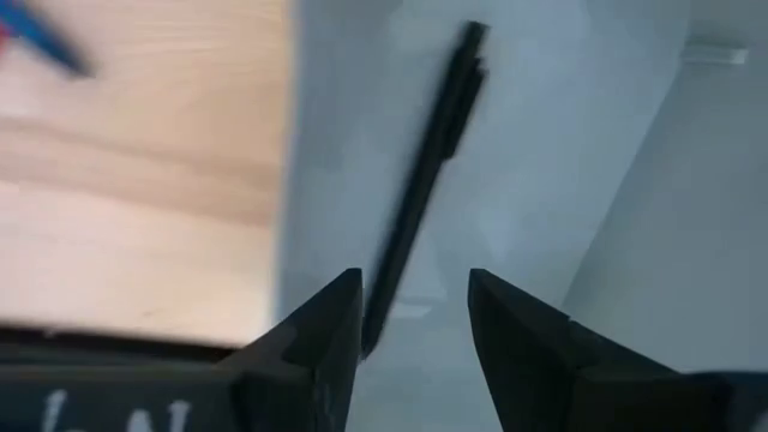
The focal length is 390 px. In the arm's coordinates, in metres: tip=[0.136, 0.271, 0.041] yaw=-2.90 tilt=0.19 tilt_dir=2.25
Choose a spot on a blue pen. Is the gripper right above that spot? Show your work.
Blue pen: at (25, 25)
Where the gripper would land: (401, 197)
Offset right in the image ≈ -0.113 m
Offset up in the image ≈ 0.061 m
Image right, in the arm's axes = (cos(yaw), sin(yaw)) = (cos(-2.90), sin(-2.90)) = (-0.971, -0.239)
Image up, in the arm's axes = (-sin(yaw), cos(yaw)) = (0.239, -0.971)
Move = offset right × image right + offset up × image up = -0.113 × (-0.971, -0.239) + 0.061 × (0.239, -0.971) = (0.124, -0.032) m
New position = tip + move = (0.136, 0.271) + (0.124, -0.032) = (0.260, 0.239) m
Distance to move = √(0.124² + (-0.032)²) = 0.128 m
Lined up (within 0.02 m)? 0.128 ≥ 0.02, so no
